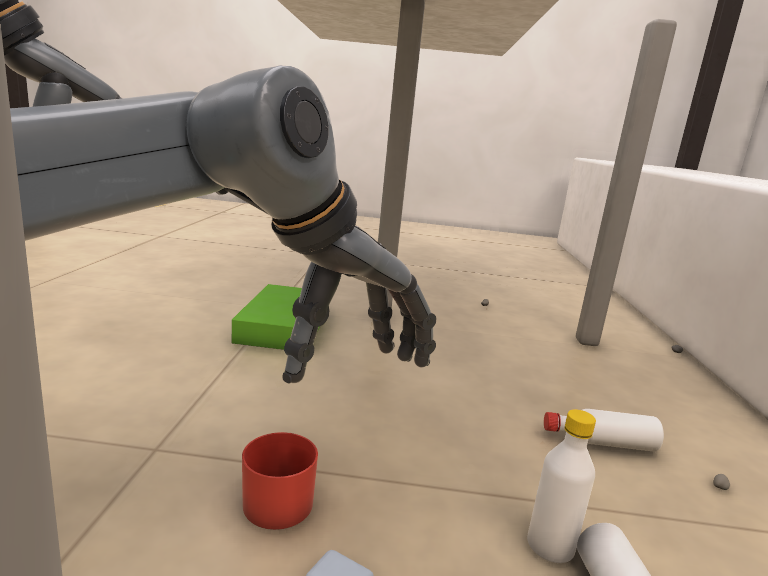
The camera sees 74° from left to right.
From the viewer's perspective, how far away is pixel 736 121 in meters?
2.476

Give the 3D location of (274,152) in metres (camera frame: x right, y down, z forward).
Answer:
(-0.066, -0.081, 0.307)

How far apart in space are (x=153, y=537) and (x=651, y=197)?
155.9cm

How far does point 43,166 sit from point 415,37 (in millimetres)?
979

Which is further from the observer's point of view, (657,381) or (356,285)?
(356,285)

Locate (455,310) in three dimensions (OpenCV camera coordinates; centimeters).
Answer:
(19.8, 6.2, 141.9)

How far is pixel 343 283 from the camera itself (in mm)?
1557

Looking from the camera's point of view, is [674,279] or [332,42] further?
[332,42]

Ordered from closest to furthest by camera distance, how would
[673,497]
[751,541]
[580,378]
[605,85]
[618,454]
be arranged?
[751,541], [673,497], [618,454], [580,378], [605,85]

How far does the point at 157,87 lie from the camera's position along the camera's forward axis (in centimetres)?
263.6

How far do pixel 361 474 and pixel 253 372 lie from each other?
0.345 meters

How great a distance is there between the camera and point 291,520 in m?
0.602

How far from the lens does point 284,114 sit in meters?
0.304

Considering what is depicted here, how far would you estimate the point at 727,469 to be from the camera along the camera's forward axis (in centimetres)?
81.2

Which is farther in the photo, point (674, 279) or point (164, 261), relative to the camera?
point (164, 261)

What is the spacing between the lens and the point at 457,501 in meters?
0.678

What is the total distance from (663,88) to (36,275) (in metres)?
2.684

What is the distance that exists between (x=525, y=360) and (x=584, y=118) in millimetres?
1835

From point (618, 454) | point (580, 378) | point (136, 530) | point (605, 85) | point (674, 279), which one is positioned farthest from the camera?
point (605, 85)

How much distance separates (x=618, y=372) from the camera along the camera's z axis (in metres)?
1.128

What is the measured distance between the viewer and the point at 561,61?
2.458 metres

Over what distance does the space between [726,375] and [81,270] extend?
1.636 metres

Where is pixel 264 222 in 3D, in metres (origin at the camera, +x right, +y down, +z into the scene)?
(-0.544, -0.298, 2.329)
